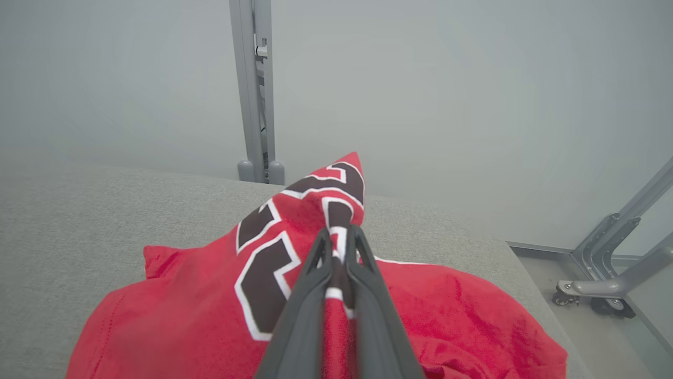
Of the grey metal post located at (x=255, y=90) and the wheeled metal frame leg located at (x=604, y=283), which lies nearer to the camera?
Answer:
The grey metal post is nearer the lens.
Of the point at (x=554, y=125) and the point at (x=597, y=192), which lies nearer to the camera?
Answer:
The point at (x=554, y=125) is nearer the lens.
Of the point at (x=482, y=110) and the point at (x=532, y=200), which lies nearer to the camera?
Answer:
The point at (x=482, y=110) is nearer the lens.
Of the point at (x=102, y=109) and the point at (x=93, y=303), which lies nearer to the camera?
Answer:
The point at (x=93, y=303) is nearer the lens.
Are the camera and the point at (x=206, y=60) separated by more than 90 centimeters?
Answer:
No.
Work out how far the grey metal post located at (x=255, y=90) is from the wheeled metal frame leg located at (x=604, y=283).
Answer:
Straight line: 105.0 centimeters.
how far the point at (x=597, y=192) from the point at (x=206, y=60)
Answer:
That's roughly 100.1 centimeters.
